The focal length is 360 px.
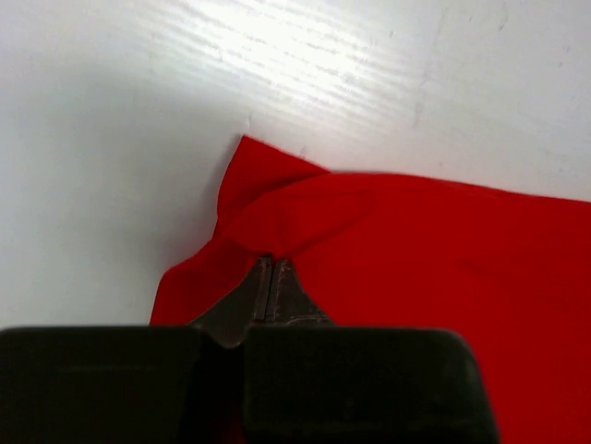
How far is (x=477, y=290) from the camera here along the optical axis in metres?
0.23

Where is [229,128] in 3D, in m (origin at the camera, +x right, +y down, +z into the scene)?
(-0.029, -0.048, 0.178)

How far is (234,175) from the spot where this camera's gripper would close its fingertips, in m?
0.06

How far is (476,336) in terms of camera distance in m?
0.24

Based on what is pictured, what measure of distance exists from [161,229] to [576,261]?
25.4 cm

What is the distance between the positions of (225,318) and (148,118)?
0.12m

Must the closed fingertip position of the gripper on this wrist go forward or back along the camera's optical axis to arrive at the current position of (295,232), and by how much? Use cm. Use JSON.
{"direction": "forward", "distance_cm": 3.7}

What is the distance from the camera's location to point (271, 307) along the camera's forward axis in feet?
0.30

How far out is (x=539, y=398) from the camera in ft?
0.87

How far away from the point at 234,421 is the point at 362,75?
0.545 feet

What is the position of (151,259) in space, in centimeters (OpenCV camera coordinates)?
(-7.3, 1.8, 19.3)

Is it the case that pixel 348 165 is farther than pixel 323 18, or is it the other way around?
pixel 348 165

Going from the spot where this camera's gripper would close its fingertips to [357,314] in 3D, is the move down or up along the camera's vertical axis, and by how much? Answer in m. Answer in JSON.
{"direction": "down", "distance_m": 0.036}

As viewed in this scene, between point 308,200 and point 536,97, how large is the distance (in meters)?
0.14

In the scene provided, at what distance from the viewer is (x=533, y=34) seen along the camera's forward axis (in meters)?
0.19

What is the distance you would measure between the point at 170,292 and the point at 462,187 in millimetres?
172

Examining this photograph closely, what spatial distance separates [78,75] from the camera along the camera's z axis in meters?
0.16

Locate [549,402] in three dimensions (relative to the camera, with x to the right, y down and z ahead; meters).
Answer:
(0.196, 0.133, 0.269)

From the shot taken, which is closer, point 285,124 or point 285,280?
point 285,280

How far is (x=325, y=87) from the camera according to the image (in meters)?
0.18

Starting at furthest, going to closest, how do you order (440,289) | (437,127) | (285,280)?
(440,289) → (437,127) → (285,280)

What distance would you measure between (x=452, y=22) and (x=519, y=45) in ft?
0.13

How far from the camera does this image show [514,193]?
213 mm

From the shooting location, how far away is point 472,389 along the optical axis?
0.03 metres

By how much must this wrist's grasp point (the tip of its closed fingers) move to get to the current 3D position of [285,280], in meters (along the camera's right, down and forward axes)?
(0.004, 0.001, -0.035)

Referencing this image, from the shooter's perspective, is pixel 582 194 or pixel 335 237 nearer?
pixel 335 237

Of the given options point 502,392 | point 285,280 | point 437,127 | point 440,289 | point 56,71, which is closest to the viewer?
point 285,280
